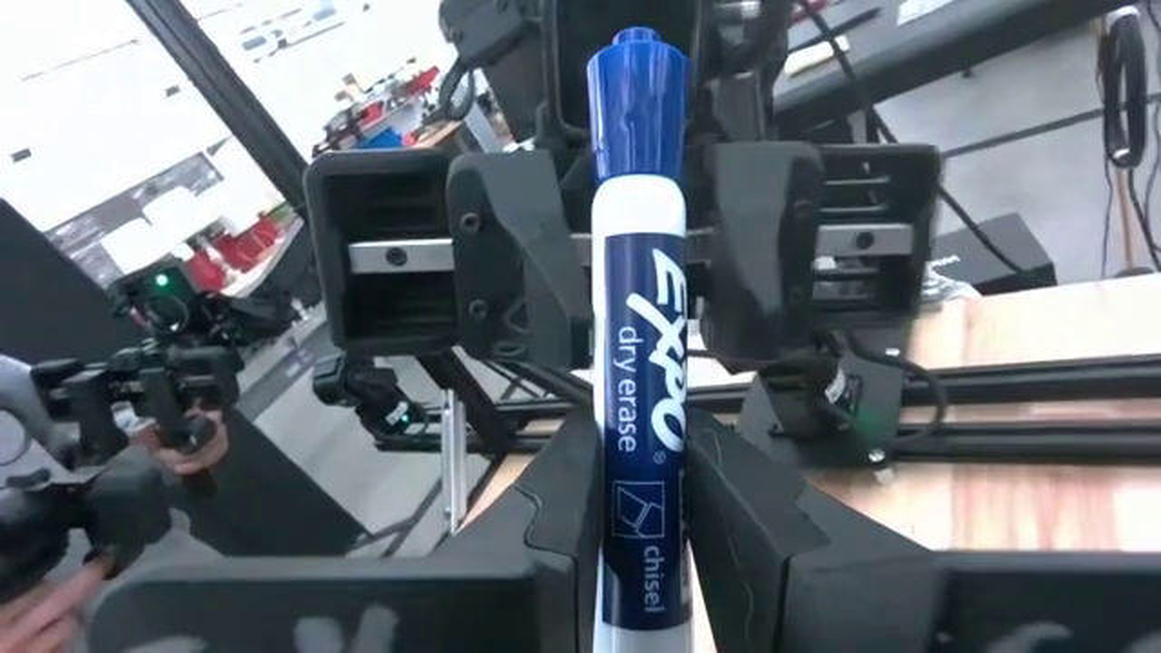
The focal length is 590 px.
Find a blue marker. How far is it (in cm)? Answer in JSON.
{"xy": [639, 66], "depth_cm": 9.7}
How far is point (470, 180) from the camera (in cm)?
15.7
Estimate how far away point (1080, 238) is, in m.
1.632
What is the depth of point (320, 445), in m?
2.858
